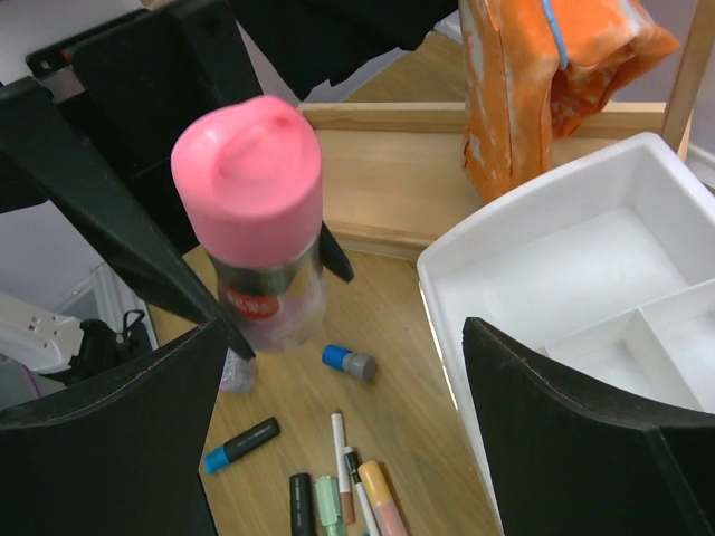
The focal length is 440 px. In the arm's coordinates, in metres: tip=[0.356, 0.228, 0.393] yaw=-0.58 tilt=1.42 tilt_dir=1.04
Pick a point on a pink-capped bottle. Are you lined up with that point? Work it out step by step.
Pink-capped bottle: pixel (247, 161)
Spot straight below the gripper: (479, 464)
Gap right in the picture ≈ -0.004 m
Gap up in the picture ≈ 0.025 m
Picture right, in the arm's axes = (cos(yaw), sin(yaw)) = (cos(-0.58), sin(-0.58)) = (0.836, -0.548)
Picture up, in the arm's axes = (-sin(yaw), cos(yaw)) = (0.548, 0.836)
Move = gap right × picture right + gap up × picture up = -0.004 × (0.836, -0.548) + 0.025 × (0.548, 0.836) = (0.010, 0.023) m
Target = tip + move = (0.356, 0.228) + (0.010, 0.023) = (0.366, 0.251) m
Length of the move = √(0.010² + 0.023²) = 0.025 m
Lined up (within 0.02 m)? 0.025 ≥ 0.02, so no
